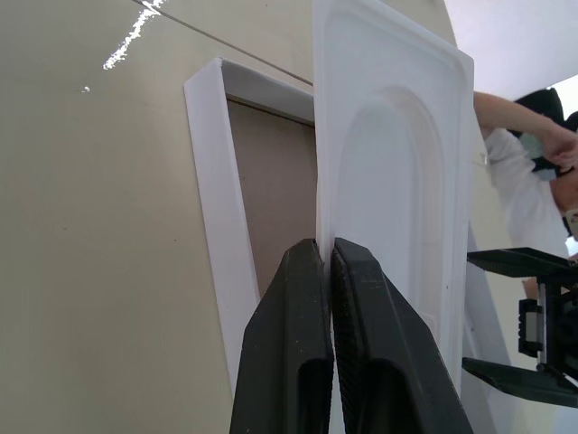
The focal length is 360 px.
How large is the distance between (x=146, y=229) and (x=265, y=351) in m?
0.074

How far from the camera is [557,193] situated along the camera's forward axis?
103.0cm

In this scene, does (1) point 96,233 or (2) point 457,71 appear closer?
(1) point 96,233

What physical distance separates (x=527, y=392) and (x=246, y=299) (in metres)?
0.168

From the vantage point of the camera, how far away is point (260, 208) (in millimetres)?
157

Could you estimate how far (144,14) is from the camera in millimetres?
142

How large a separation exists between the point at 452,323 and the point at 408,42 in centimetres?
13.5

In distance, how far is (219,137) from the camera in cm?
13.1

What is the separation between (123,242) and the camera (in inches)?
4.40

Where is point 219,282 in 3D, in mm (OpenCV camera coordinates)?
(-26, 24, 133)

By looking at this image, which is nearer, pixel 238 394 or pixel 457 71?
pixel 238 394

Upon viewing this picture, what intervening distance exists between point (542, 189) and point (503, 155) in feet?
0.512

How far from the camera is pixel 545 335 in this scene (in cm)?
20.9

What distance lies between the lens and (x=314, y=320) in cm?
6.3

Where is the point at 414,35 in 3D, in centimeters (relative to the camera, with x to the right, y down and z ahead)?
(4.7, -6.9, 13.3)

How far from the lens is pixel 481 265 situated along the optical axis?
8.30 inches

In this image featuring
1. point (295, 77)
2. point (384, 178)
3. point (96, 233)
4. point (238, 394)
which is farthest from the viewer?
point (295, 77)

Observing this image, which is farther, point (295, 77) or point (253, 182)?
point (295, 77)

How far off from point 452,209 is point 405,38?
80mm

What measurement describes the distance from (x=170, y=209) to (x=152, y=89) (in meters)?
0.047

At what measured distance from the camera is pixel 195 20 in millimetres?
161

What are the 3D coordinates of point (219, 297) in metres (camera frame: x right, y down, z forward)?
(-0.026, 0.029, 0.132)

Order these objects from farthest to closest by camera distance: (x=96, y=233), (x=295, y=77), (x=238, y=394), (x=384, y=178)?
(x=295, y=77), (x=384, y=178), (x=96, y=233), (x=238, y=394)
